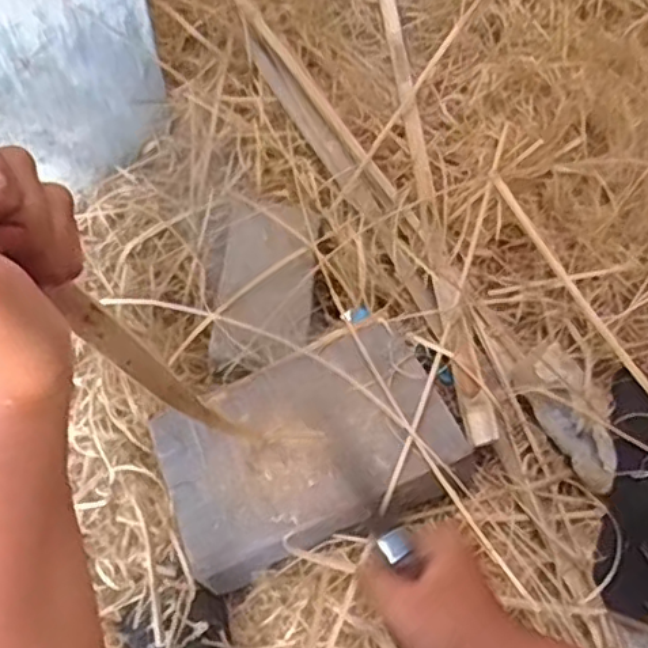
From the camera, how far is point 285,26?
1.053m

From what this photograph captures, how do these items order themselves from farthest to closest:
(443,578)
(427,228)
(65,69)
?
1. (427,228)
2. (65,69)
3. (443,578)

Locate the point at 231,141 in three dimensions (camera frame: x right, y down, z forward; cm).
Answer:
(-11.1, -22.1, 93.8)

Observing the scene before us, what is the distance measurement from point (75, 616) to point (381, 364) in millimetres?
497

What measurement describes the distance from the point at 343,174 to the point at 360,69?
0.614ft

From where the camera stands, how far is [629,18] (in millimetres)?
901

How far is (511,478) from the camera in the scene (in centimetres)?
76.1

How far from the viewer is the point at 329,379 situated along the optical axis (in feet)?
2.476

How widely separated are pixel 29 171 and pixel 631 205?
0.682m

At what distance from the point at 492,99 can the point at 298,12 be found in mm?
333

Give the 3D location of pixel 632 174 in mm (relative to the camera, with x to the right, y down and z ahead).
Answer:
(339, -164, 820)

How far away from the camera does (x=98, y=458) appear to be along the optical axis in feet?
2.557

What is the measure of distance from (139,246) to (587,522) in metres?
0.576

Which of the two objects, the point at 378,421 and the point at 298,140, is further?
the point at 298,140

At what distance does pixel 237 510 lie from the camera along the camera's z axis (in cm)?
70.0

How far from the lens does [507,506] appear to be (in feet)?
2.464

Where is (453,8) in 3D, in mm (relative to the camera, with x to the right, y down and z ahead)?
(178, -432, 1046)

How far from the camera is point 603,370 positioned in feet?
2.738

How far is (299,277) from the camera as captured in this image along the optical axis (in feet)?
2.808

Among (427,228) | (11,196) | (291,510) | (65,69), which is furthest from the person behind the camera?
(427,228)

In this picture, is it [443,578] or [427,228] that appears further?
[427,228]

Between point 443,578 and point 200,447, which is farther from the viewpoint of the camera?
point 200,447

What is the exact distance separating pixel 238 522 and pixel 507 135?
0.528m
